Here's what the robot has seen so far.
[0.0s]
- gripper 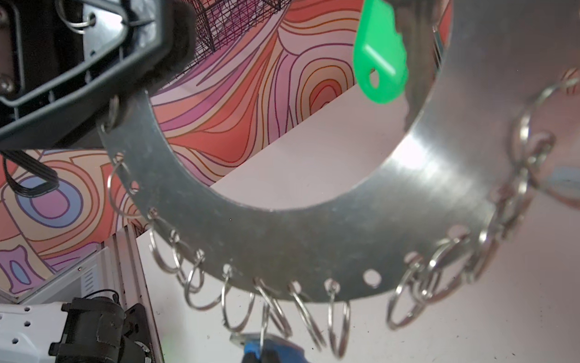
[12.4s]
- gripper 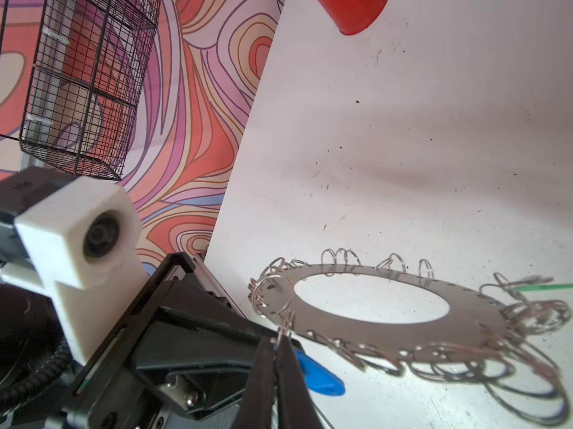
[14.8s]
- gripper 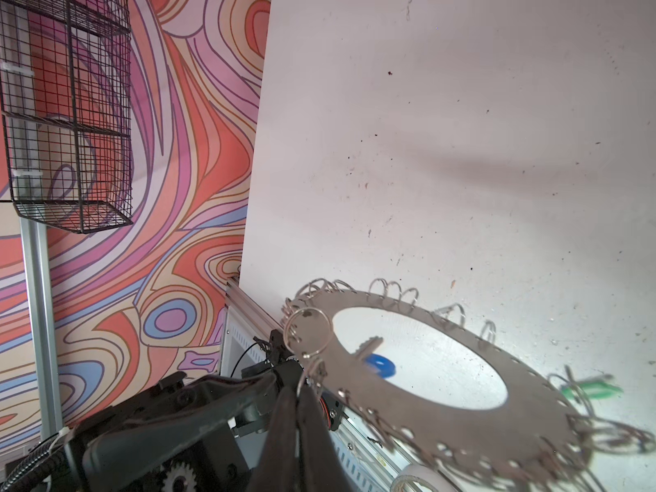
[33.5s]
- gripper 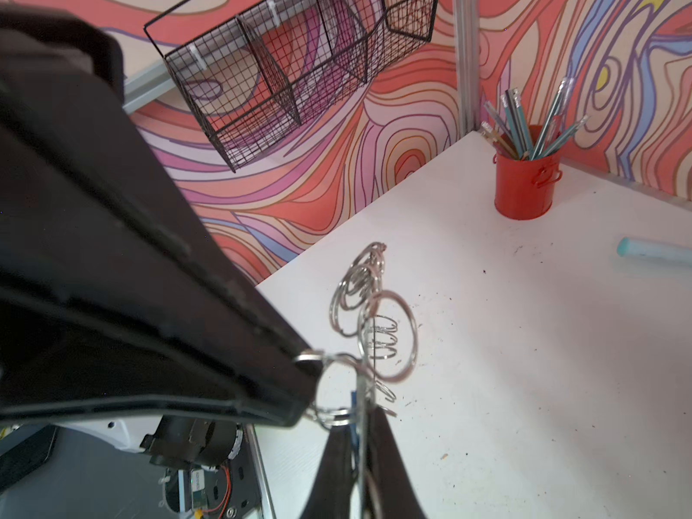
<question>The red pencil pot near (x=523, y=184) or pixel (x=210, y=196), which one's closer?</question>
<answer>red pencil pot near (x=523, y=184)</answer>
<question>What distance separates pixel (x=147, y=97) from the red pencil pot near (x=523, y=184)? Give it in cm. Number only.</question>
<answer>57.6</answer>
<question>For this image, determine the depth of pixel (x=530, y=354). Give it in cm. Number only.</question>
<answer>37.6</answer>
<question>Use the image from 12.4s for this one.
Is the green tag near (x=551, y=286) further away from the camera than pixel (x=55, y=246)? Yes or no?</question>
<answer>Yes.</answer>
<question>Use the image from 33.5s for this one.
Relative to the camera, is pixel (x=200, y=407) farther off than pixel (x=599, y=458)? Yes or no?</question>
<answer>No.</answer>
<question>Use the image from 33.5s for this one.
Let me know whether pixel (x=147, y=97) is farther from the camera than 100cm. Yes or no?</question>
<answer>No.</answer>
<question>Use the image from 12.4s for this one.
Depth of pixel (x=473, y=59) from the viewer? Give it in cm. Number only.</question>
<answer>30.0</answer>
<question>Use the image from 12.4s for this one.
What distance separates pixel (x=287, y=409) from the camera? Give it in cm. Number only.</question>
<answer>6.1</answer>
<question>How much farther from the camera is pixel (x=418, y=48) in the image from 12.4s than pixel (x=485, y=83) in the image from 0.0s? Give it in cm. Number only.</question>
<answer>27.0</answer>
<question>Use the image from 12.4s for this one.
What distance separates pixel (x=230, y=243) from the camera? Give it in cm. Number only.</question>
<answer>57.8</answer>
